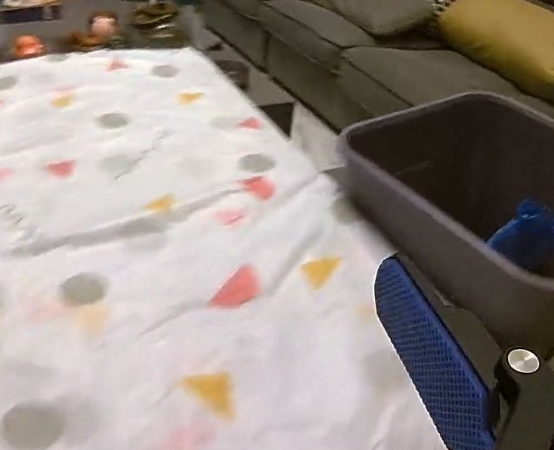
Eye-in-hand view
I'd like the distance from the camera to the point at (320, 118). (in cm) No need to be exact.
180 cm

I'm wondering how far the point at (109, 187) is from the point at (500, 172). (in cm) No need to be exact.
39 cm

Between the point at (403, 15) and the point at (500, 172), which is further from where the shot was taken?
the point at (403, 15)

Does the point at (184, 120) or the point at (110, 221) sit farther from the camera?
the point at (184, 120)

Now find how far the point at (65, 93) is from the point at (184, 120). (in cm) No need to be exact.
15 cm

